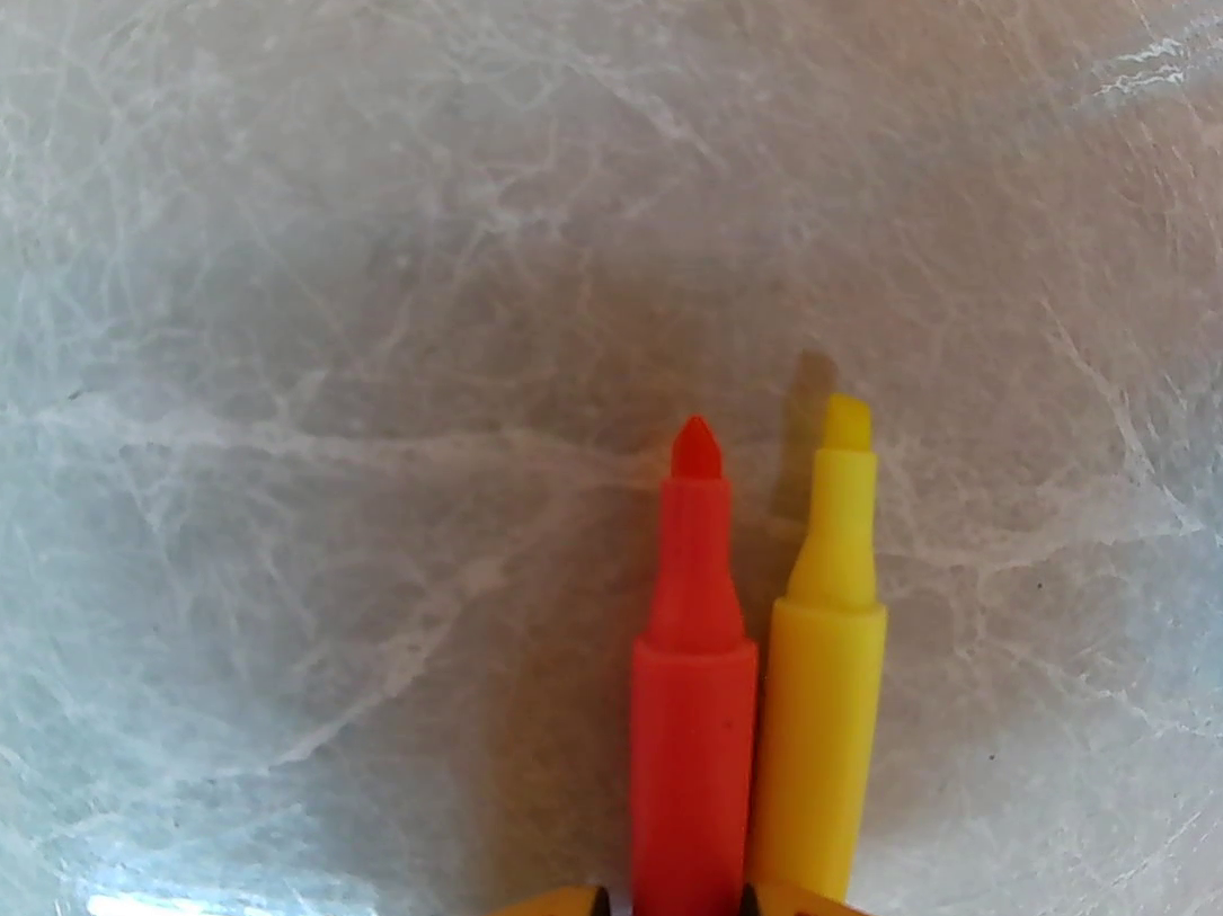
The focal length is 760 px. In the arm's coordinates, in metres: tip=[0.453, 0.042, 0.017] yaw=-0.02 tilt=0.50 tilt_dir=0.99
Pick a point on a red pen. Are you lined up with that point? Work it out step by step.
Red pen: pixel (691, 686)
Spot straight below the gripper: (675, 892)
Error right in the picture ≈ -0.001 m
Error up in the picture ≈ 0.031 m
Picture right, in the arm's axes = (cos(yaw), sin(yaw)) = (cos(-0.02), sin(-0.02)) = (1.000, -0.020)
Picture up, in the arm's axes = (-sin(yaw), cos(yaw)) = (0.020, 1.000)
Move = error right × picture right + error up × picture up = -0.001 × (1.000, -0.020) + 0.031 × (0.020, 1.000) = (0.000, 0.031) m
Target = tip + move = (0.453, 0.042) + (0.000, 0.031) = (0.453, 0.073) m
Length of the move = √(0.000² + 0.031²) = 0.031 m
Lined up (within 0.02 m)? 0.031 ≥ 0.02, so no
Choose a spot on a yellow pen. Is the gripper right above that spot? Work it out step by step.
Yellow pen: pixel (824, 686)
Spot straight below the gripper: (675, 892)
Error right in the picture ≈ 0.016 m
Error up in the picture ≈ 0.028 m
Picture right, in the arm's axes = (cos(yaw), sin(yaw)) = (cos(-0.02), sin(-0.02)) = (1.000, -0.020)
Picture up, in the arm's axes = (-sin(yaw), cos(yaw)) = (0.020, 1.000)
Move = error right × picture right + error up × picture up = 0.016 × (1.000, -0.020) + 0.028 × (0.020, 1.000) = (0.017, 0.028) m
Target = tip + move = (0.453, 0.042) + (0.017, 0.028) = (0.470, 0.070) m
Length of the move = √(0.017² + 0.028²) = 0.033 m
Lined up (within 0.02 m)? 0.033 ≥ 0.02, so no
